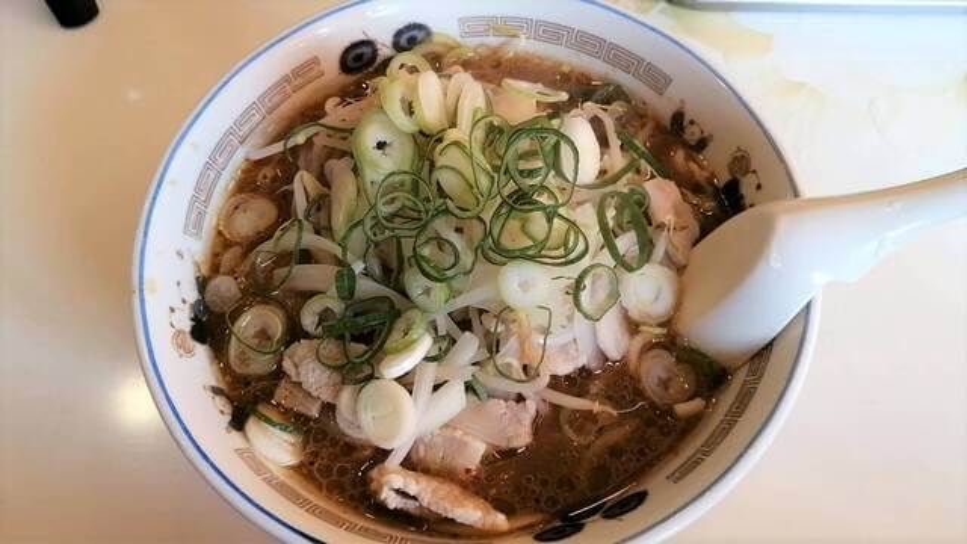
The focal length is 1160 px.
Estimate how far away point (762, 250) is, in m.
0.32
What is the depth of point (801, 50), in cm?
45.2
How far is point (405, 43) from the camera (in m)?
0.39
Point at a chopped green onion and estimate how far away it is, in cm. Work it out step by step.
Pixel: (627, 222)
Opposite edges: (612, 191), (638, 268)
Apparent size = sqrt((638 - 612)^2 + (268 - 191)^2) = 81 px
Real size: about 2.5 cm
Depth = focal length * real size / apparent size = 1160 * 2.5 / 81 = 35.8 cm
